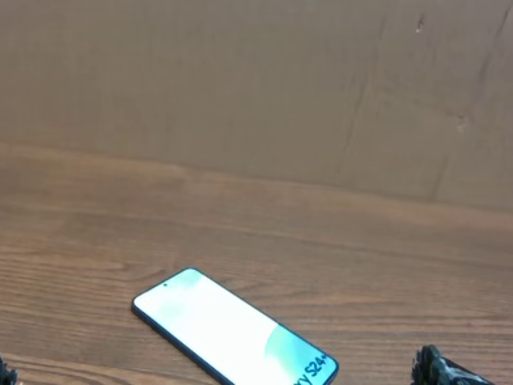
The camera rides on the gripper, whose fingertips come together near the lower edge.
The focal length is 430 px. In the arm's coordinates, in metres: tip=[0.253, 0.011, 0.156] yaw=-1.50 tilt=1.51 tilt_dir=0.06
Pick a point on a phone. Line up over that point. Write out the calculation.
Phone: pixel (250, 352)
Spot straight below the gripper: below the picture
Gap right in the picture ≈ 0.049 m
Gap up in the picture ≈ 0.160 m
Picture right, in the arm's axes = (cos(yaw), sin(yaw)) = (cos(-1.50), sin(-1.50)) = (0.071, -0.997)
Picture up, in the arm's axes = (-sin(yaw), cos(yaw)) = (0.997, 0.071)
Move = gap right × picture right + gap up × picture up = 0.049 × (0.071, -0.997) + 0.160 × (0.997, 0.071) = (0.163, -0.037) m
New position = tip + move = (0.253, 0.011) + (0.163, -0.037) = (0.416, -0.026) m
Distance to move = √(0.163² + (-0.037)²) = 0.167 m
Lined up before the move (within 0.02 m)? 0.167 ≥ 0.02, so no
